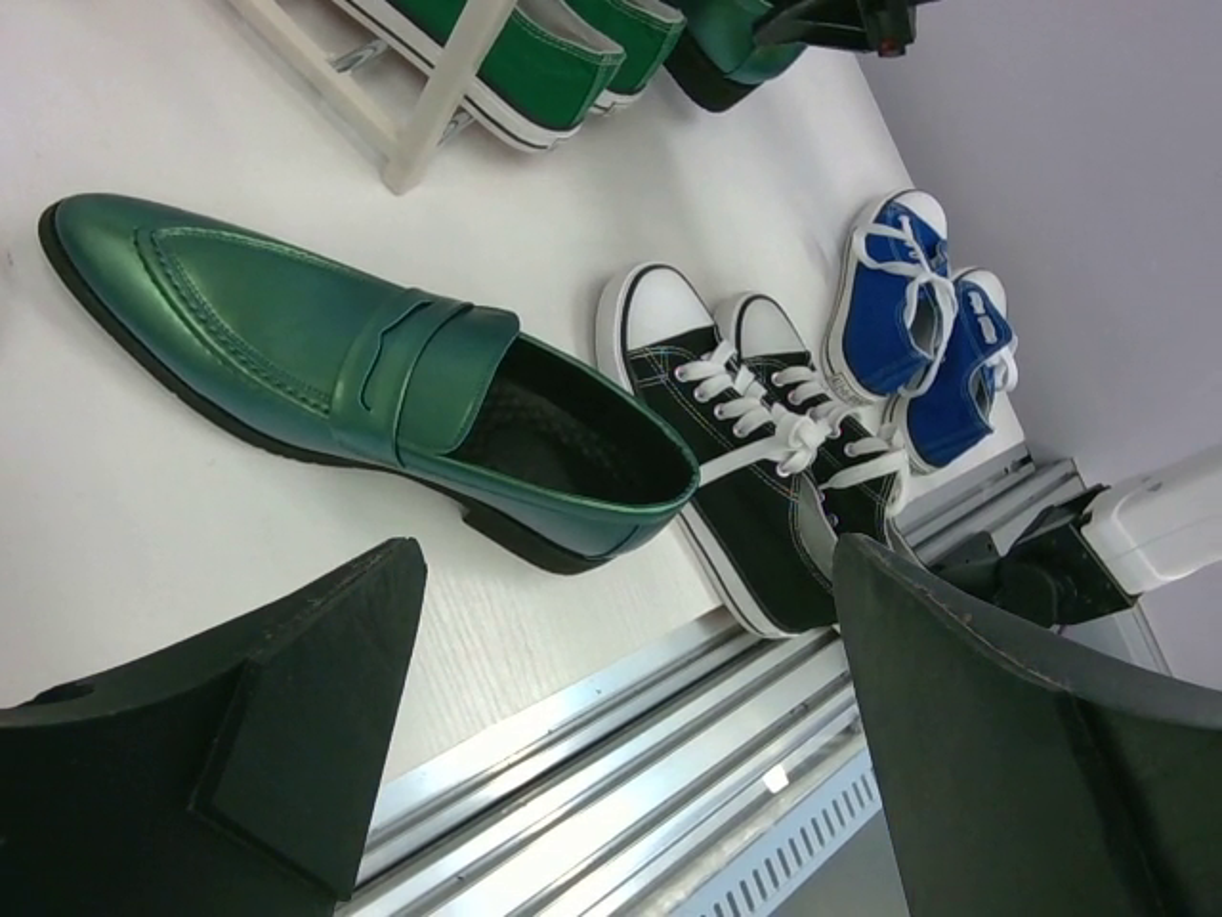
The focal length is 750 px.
To move the dark green loafer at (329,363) away from the middle of the image, do I slide it right or left? Answer: left
If detections are sorted by top-left-origin y in ascending order, which comes first, the black sneaker at (757,526) or the blue sneaker at (888,333)? Answer: the blue sneaker
If the camera were pointing due north, would the black sneaker at (757,526) be east or west of the dark green loafer? Answer: east
